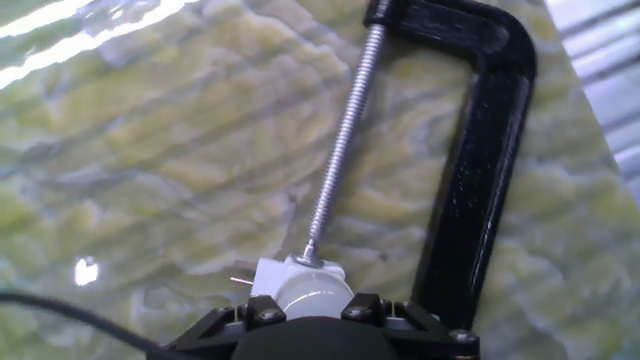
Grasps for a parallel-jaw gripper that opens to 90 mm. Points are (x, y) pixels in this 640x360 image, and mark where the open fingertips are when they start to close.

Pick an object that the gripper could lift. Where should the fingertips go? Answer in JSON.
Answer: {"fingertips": [[71, 287], [72, 330]]}

